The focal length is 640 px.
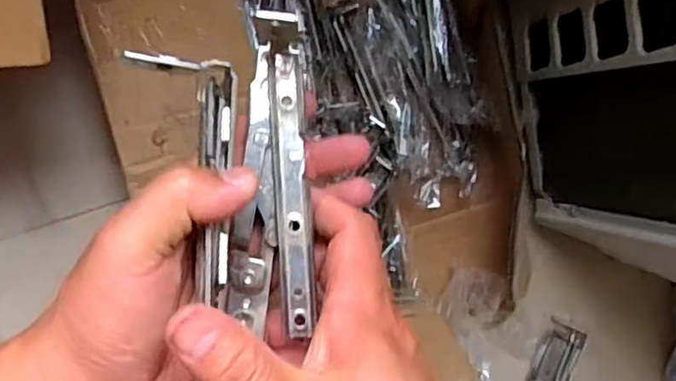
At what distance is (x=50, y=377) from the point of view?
0.849 ft

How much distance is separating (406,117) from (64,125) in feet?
1.114

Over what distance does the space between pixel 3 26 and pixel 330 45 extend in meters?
0.335

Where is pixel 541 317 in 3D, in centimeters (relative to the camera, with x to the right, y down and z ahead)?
(23.0, 14.3, 74.9)

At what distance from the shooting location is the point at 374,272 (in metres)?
0.293

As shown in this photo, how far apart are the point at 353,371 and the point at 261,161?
116mm

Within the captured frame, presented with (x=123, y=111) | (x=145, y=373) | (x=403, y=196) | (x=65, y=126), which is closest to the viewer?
(x=145, y=373)

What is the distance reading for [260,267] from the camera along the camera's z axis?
0.325m

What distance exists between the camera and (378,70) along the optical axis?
65.4cm

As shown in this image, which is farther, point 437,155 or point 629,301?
point 629,301

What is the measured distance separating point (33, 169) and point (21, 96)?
0.237ft

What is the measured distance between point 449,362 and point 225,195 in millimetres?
434

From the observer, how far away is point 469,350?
651mm

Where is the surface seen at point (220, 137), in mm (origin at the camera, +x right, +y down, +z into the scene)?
(-54, -24, 289)

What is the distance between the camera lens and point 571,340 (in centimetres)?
73.2

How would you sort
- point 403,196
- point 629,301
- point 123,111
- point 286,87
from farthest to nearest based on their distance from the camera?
point 629,301
point 403,196
point 123,111
point 286,87

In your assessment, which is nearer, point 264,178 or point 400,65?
point 264,178

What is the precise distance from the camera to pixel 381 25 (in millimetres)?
649

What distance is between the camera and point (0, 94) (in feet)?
1.959

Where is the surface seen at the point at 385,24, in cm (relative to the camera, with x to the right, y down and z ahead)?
(4.8, -17.0, 64.9)

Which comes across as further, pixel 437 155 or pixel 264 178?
pixel 437 155

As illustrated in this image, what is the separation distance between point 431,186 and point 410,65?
12.7cm

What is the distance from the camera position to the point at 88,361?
25.5cm
